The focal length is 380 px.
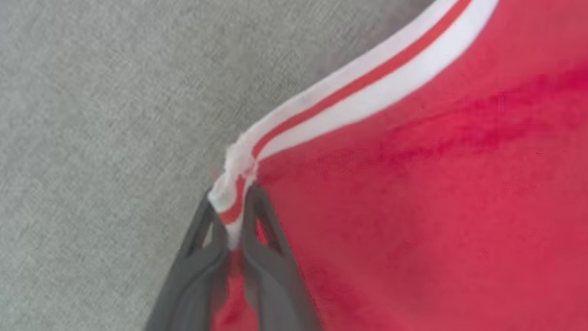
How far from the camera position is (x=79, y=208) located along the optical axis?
170 mm

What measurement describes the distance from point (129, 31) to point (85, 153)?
61 millimetres

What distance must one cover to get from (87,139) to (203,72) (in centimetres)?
6.4

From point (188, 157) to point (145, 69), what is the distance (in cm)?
4.6

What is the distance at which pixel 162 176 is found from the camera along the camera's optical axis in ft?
0.549

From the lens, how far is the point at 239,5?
0.167 meters

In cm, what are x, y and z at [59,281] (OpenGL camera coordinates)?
(-11.2, -5.6, -17.0)

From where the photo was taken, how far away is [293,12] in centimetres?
16.5

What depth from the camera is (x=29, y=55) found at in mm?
175

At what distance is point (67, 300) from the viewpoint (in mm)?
170

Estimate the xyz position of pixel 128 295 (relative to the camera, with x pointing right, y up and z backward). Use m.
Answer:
(-0.076, -0.060, -0.168)

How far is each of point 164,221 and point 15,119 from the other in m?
0.094

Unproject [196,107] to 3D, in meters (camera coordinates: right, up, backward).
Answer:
(-0.044, 0.026, -0.167)

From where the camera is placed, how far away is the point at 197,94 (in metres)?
0.167

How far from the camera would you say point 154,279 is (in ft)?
0.549

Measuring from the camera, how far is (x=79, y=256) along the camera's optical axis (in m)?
0.170

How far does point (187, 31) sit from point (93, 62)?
4.8 cm
